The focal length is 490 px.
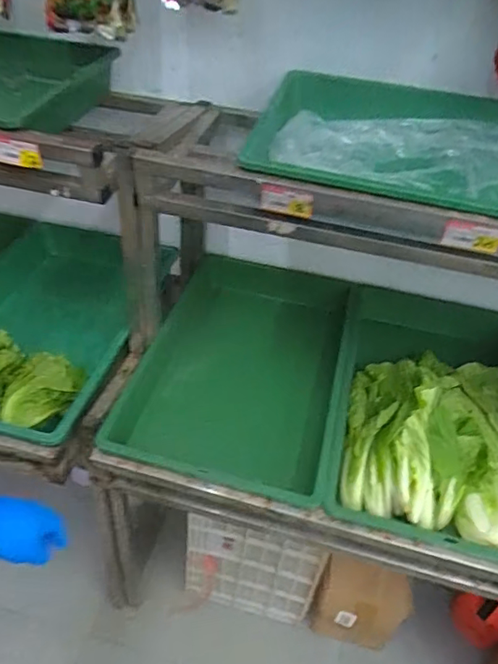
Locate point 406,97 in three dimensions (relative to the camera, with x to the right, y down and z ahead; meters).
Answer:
(0.340, -0.503, 1.058)

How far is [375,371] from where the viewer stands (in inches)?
37.81

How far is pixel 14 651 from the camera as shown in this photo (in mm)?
1203

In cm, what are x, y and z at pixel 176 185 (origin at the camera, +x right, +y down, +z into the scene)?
(-11.8, -23.9, 80.2)

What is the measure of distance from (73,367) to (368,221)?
1.991 ft

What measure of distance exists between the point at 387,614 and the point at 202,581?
1.481ft

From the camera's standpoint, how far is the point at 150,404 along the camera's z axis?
1.00 meters

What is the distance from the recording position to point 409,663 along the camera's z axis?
1224 mm

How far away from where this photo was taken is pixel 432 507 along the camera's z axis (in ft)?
2.57

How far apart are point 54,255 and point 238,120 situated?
24.41 inches

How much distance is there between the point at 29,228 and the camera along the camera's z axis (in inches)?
59.82

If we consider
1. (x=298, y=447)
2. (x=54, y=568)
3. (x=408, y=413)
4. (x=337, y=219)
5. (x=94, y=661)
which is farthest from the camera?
(x=54, y=568)

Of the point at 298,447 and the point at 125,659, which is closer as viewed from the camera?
the point at 298,447

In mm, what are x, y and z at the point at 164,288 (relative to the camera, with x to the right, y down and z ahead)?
(-221, -113, 1278)

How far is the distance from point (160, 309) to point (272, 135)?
18.36 inches

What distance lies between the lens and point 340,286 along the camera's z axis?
122.9 centimetres

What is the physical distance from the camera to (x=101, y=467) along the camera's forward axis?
785 mm

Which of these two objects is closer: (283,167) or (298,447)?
(283,167)

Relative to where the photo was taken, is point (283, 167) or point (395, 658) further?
point (395, 658)

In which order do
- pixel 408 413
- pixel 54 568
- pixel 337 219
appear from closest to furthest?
1. pixel 337 219
2. pixel 408 413
3. pixel 54 568

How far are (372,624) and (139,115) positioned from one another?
1.39 meters

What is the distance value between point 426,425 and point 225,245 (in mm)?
781

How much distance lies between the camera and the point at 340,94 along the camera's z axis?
40.56 inches
